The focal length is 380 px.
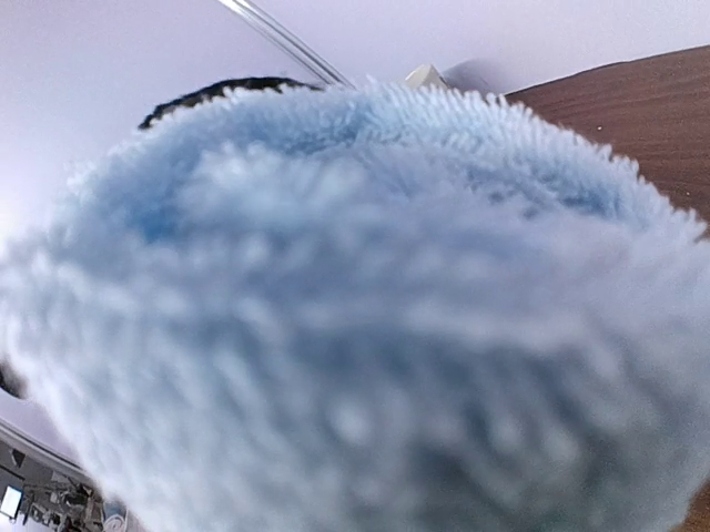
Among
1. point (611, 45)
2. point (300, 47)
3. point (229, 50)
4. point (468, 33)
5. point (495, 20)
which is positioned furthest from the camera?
point (300, 47)

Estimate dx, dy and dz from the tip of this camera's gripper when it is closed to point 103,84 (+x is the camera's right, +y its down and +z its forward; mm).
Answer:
(-493, -397, 454)

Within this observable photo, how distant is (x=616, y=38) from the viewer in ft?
1.134

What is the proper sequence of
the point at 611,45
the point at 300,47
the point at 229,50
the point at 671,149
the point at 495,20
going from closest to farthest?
the point at 671,149
the point at 611,45
the point at 495,20
the point at 229,50
the point at 300,47

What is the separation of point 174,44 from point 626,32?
77.7 centimetres

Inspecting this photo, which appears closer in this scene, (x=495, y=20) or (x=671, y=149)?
(x=671, y=149)

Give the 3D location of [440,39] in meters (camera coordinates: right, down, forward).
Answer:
(0.131, -0.366, 0.530)

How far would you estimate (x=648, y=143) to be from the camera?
11.40 inches

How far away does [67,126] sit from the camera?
52.1 cm

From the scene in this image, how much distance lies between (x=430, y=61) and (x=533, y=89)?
18.8 cm

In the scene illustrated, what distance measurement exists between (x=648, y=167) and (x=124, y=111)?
806 millimetres

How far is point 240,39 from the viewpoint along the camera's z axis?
0.672m

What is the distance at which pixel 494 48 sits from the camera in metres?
0.488

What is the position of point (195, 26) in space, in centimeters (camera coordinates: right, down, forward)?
(-34.2, -49.3, 62.1)

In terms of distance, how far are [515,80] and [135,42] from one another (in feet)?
2.334

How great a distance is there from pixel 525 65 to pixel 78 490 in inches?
55.46

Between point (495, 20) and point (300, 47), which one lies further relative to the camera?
point (300, 47)

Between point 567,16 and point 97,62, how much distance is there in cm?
80.2

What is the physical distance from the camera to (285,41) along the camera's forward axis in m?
0.705

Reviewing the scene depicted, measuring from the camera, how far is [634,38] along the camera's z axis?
328 millimetres

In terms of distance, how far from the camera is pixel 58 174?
0.526 m

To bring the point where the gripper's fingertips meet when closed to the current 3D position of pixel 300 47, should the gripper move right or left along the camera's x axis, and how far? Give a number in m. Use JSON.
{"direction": "left", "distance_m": 0.133}

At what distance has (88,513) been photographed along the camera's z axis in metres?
0.708

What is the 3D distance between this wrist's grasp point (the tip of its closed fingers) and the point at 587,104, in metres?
0.486

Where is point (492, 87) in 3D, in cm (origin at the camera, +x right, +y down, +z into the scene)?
(22.2, -29.9, 56.2)
